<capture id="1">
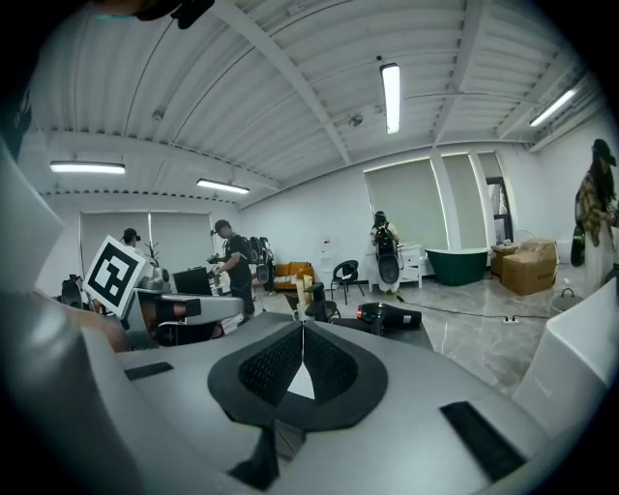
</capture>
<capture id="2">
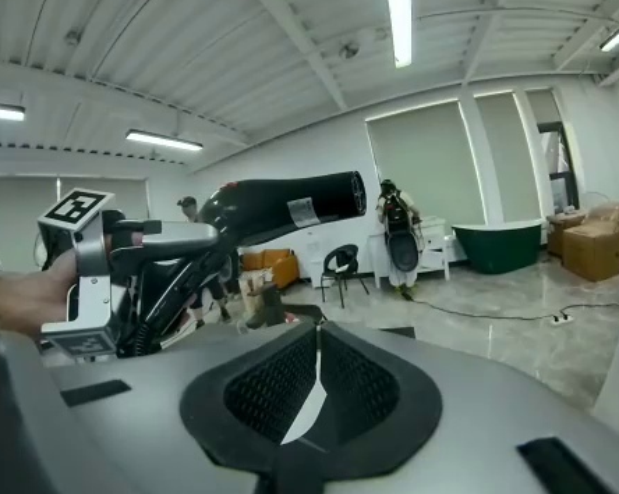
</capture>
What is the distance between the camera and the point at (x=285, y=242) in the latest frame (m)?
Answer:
Maybe 3.78 meters.
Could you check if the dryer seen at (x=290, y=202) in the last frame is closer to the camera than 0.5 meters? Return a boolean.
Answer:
True
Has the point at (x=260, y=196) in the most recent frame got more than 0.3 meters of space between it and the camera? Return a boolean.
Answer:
False
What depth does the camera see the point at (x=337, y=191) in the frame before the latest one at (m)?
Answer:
It's 3.27 meters away.
